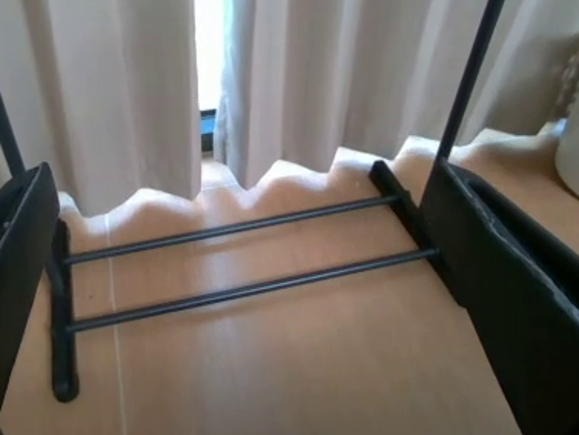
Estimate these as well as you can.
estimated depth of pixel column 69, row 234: 1.045 metres
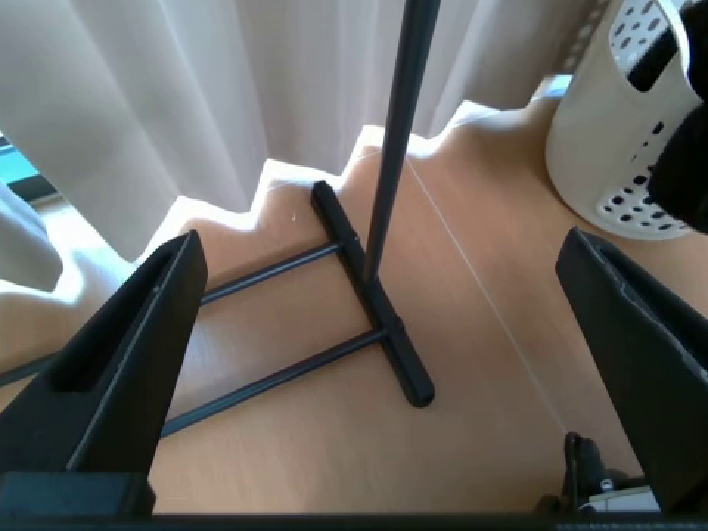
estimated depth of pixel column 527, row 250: 0.838 metres
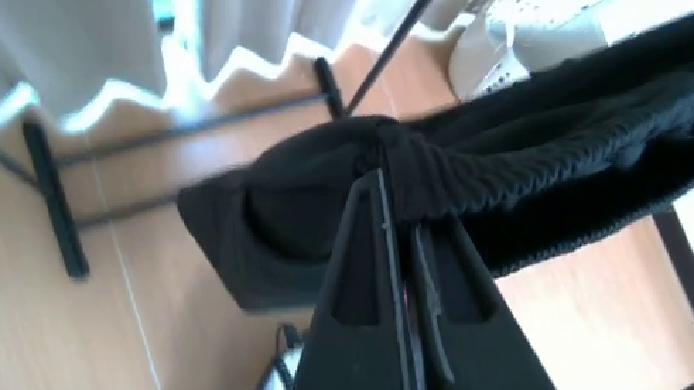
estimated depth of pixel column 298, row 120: 1.324 metres
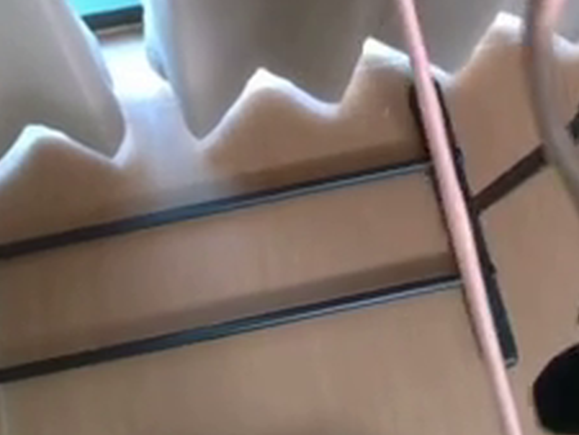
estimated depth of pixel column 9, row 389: 1.123 metres
